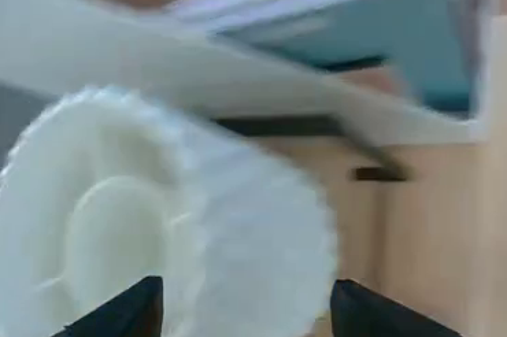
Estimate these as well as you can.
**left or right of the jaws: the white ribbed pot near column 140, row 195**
left

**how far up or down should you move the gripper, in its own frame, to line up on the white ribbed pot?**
up 0.9 centimetres

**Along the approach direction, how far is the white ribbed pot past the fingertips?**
approx. 6.1 centimetres

